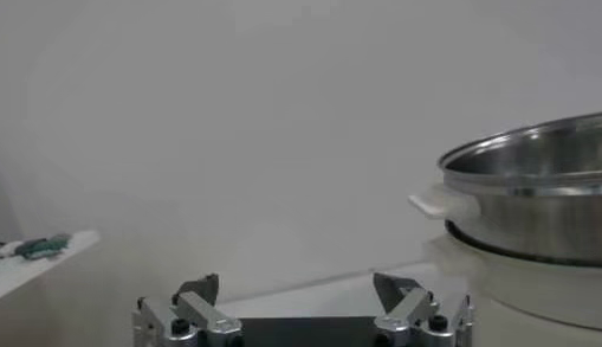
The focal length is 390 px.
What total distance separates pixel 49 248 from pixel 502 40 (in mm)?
766

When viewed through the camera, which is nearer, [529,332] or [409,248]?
[529,332]

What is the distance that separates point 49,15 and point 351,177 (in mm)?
608

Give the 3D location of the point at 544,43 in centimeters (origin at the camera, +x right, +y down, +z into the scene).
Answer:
(39.6, -21.1, 67.3)

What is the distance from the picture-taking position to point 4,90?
689 millimetres

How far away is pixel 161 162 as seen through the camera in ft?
2.329

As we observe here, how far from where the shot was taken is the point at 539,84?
2.241 feet

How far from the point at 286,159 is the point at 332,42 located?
0.702 ft

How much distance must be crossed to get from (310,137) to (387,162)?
0.144 meters

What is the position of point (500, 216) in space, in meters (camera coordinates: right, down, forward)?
(0.172, 0.037, 0.347)

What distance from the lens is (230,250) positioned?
73.6 cm

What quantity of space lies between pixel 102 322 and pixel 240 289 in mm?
303

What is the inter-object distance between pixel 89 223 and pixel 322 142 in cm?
47.5

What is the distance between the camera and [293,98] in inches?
27.21

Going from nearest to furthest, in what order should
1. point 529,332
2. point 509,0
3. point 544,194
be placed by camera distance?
point 544,194 → point 529,332 → point 509,0

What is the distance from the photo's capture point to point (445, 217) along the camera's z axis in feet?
1.245

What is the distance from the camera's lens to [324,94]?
0.690m

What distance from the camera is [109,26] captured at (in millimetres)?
671

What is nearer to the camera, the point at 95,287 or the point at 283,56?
the point at 283,56

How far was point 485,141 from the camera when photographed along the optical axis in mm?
519

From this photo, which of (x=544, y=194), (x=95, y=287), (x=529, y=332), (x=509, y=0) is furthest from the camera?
(x=95, y=287)

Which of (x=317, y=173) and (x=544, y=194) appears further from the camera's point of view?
(x=317, y=173)

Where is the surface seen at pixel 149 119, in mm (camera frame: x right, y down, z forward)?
(-276, -99, 697)
